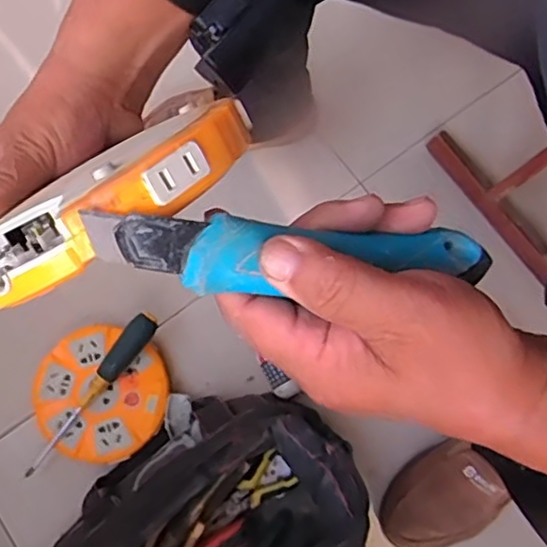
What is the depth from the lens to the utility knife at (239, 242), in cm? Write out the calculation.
Opposite edges: (94, 252), (491, 260)
Physical size parallel to the image plane ≈ 16.0 cm
Size in the image = √((491 − 94)² + (260 − 252)²) = 397 px
Focal length ≈ 630 px
Distance = focal length × physical size / size in the image = 630 × 16.0 / 397 = 25.4 cm
